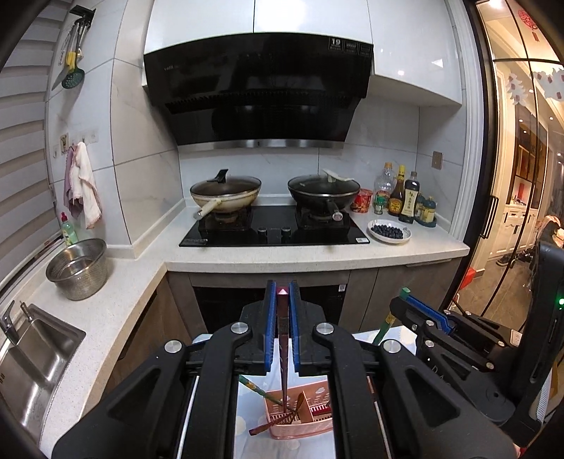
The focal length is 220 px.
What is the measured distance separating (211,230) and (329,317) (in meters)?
0.632

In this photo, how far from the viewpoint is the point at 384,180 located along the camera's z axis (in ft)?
3.737

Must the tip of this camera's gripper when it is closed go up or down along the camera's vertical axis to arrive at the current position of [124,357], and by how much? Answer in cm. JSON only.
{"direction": "down", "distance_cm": 30.5}

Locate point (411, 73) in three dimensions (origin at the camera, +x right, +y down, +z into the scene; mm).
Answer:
(533, -641, 602)

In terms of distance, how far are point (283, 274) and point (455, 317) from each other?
62.5 cm

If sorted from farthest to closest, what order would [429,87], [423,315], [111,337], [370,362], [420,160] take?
[420,160], [429,87], [111,337], [423,315], [370,362]

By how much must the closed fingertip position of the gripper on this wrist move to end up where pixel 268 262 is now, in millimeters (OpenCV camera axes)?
(-45, 75, 573)

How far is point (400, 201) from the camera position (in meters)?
1.018

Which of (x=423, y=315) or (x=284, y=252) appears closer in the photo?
(x=423, y=315)

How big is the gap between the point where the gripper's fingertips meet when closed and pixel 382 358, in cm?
8.0

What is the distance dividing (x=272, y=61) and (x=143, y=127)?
57.5 cm

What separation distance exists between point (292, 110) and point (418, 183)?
28.05 inches

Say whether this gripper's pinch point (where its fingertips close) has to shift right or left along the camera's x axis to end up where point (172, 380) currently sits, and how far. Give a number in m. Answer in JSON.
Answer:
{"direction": "left", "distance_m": 0.033}

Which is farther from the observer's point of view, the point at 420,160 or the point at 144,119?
the point at 420,160

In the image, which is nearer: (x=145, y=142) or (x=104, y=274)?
(x=104, y=274)

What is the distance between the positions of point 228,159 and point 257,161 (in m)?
0.162

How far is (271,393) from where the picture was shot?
0.247 meters

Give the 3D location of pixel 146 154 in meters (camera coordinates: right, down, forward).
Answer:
(-0.574, -0.316, 0.747)

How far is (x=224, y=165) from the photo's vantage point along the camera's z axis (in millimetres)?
1132

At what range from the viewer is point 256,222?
0.972 m

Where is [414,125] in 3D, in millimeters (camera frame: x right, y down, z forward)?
(824, -648, 1058)

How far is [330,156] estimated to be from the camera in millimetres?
1139

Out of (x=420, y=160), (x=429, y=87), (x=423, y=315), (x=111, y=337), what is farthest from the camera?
(x=420, y=160)

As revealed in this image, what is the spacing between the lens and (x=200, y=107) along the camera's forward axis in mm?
818

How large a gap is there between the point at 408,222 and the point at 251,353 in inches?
45.14

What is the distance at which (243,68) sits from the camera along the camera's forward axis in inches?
24.60

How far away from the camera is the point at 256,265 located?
2.310 feet
